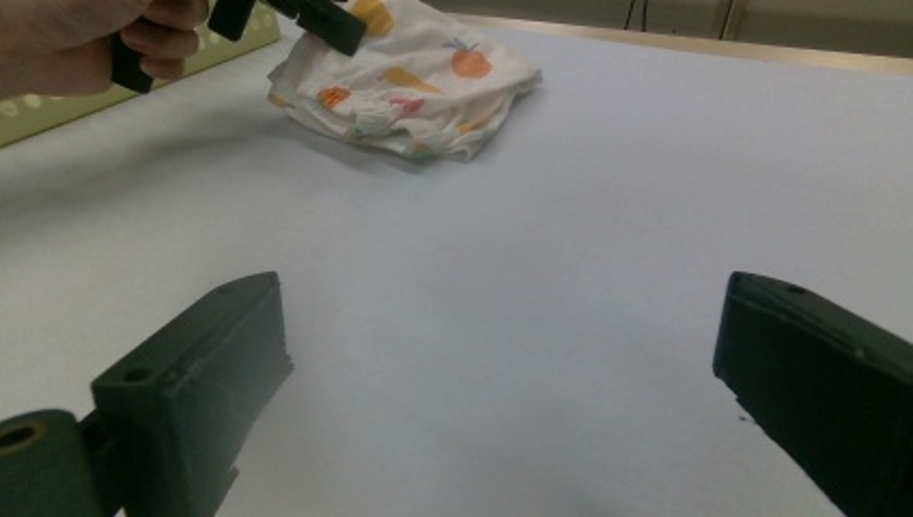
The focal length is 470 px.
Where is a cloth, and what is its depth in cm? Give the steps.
Pixel: (416, 80)
Edge pixels: (303, 33), (498, 131)
Span in the image = sqrt((498 - 303)**2 + (131 - 33)**2) = 218 px
Actual span ~ 14.1 cm
Depth = focal length * actual span / span in the image = 470 * 14.1 / 218 = 30.4 cm
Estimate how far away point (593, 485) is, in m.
0.134
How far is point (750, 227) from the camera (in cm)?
21.1
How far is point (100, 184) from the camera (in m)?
0.283
